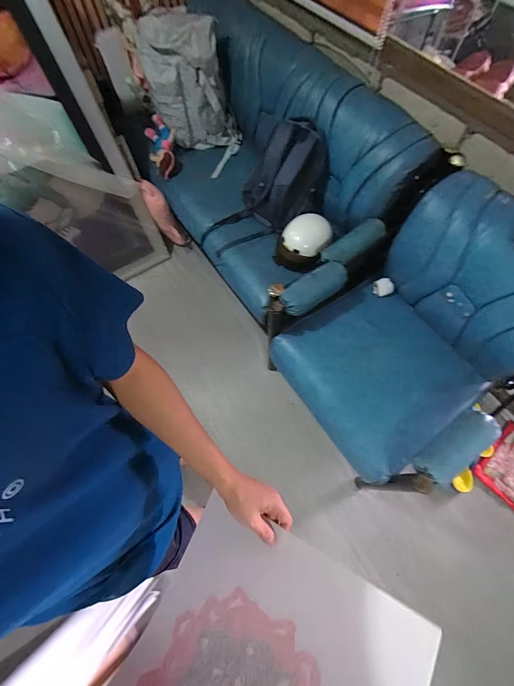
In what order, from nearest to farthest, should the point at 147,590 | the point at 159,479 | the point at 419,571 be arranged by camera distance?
the point at 159,479
the point at 147,590
the point at 419,571

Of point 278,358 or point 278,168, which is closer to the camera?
point 278,358

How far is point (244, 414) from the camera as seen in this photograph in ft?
4.707

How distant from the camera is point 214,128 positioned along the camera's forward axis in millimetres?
1567

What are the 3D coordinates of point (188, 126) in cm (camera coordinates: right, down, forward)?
(-33.3, -105.9, 150.1)

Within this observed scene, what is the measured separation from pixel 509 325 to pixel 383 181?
0.645 metres

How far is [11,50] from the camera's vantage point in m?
1.067

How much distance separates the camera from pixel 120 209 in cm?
152.1

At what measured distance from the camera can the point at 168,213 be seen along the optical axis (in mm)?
1570

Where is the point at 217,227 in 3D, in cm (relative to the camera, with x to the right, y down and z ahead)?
(-17.9, -52.5, 139.2)

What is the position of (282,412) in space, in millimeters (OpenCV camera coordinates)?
(123, 333, 1428)

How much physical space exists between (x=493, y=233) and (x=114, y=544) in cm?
110.8

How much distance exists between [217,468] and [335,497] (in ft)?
3.249

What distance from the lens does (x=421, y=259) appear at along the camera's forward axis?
3.400 feet

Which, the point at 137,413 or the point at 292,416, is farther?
the point at 292,416

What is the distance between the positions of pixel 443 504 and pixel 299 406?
2.335 ft

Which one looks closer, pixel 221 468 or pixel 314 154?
pixel 221 468

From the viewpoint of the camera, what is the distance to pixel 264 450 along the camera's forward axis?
53.63 inches

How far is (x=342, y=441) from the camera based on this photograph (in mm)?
1000

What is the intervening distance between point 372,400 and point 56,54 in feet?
5.452

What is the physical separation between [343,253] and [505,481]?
119.8 centimetres

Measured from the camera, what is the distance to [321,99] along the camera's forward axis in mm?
1155

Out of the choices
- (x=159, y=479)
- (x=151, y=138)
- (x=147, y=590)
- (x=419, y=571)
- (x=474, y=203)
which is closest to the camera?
(x=159, y=479)
